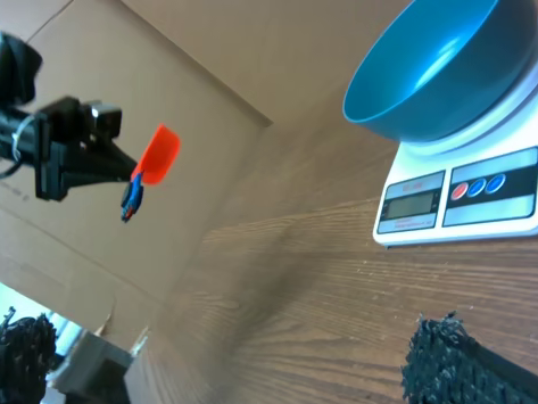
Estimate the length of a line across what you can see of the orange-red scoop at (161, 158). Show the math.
Real size ≈ 2.9 cm
Edge pixels: (145, 149), (171, 164)
Apparent size = √((171 - 145)² + (164 - 149)²) = 30 px
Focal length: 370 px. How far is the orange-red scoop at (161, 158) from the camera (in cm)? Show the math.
Distance = focal length · real size / apparent size = 370 · 2.9 / 30 = 35.8 cm
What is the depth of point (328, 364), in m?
0.338
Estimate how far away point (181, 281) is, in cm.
95.8
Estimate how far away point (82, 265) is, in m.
0.902
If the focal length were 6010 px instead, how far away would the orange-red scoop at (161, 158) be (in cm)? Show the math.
Distance = focal length · real size / apparent size = 6010 · 2.9 / 30 = 581.0 cm
